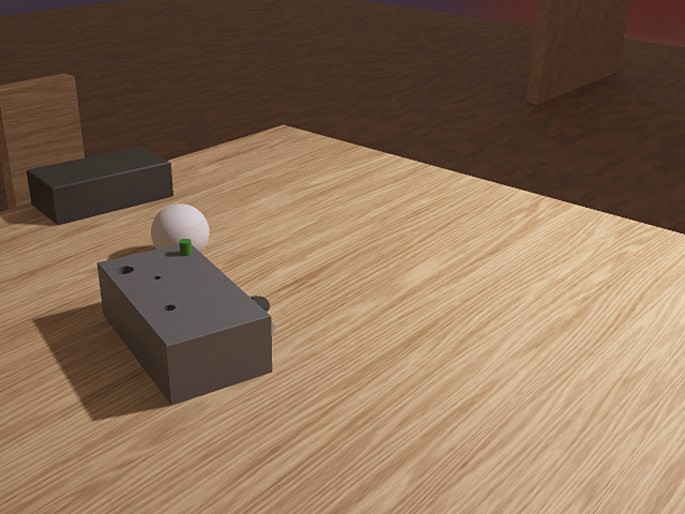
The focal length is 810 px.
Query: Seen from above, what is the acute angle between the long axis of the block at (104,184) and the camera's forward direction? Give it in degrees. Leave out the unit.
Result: 49
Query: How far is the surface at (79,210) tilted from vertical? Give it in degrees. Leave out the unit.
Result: 0
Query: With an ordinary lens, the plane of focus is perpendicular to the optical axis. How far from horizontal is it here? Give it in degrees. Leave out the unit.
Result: 64
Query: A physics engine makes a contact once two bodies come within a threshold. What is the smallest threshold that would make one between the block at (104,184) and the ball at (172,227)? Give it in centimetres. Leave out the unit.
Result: 9
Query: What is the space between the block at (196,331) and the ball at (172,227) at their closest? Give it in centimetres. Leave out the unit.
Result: 3
